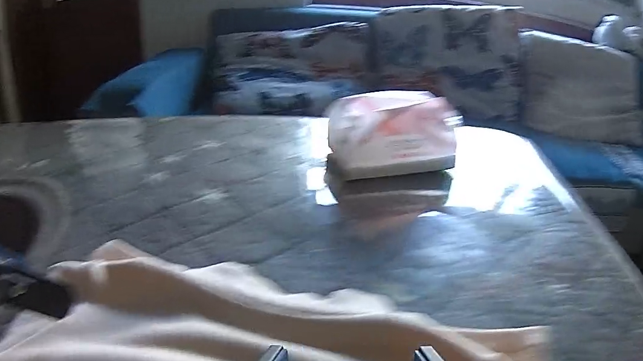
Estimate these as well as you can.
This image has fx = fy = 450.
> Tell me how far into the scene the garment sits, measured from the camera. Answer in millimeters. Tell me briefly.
208 millimeters.
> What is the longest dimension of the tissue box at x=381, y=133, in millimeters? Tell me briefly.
About 123 millimeters.
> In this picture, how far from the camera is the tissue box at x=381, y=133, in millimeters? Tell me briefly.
It's roughly 397 millimeters from the lens.
